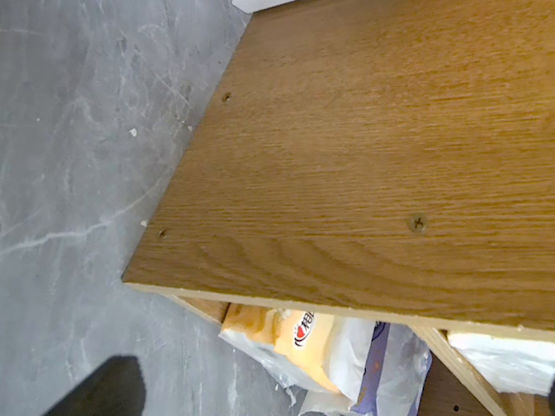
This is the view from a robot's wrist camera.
1. Give the depth of pixel (38, 191) relative to the camera.
~23 centimetres
2. How far off is pixel (462, 254) from whoever took this picture?
~16 centimetres
3. Report the depth value at pixel (177, 39).
~29 centimetres
4. Which has the larger distance to the camera, pixel (478, 178) or pixel (116, 413)?
Pixel (478, 178)
5. How long would a straight line from pixel (116, 413) to pixel (434, 372) be?
~41 centimetres
